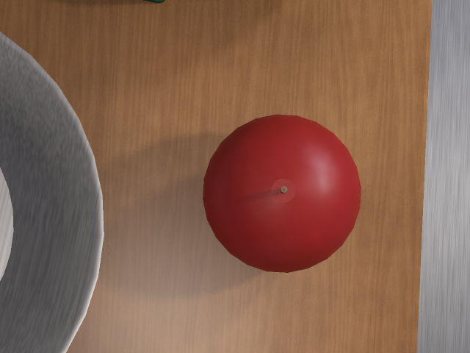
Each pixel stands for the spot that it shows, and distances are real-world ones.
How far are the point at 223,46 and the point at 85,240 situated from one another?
10.8 cm

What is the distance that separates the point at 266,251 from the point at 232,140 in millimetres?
49

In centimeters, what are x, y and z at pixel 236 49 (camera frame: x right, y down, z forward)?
(0.1, -5.8, 53.2)

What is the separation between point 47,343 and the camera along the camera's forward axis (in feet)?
1.66

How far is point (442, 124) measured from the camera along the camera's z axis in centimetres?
146.7

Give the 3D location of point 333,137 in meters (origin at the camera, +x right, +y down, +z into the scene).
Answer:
(0.041, -0.016, 0.485)

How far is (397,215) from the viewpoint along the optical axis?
526mm

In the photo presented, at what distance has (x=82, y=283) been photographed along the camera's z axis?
505mm

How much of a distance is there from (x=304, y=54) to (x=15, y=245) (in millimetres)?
156

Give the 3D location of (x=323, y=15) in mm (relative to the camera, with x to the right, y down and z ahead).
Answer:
(40, -73, 532)

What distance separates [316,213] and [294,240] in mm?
14

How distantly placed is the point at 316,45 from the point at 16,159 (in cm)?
14.5

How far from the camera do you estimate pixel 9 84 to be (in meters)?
0.52

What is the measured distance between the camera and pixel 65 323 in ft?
1.66

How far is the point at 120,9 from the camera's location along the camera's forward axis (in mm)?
533

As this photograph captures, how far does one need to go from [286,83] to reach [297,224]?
0.288ft

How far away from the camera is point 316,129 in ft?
1.58

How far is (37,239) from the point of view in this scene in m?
0.52
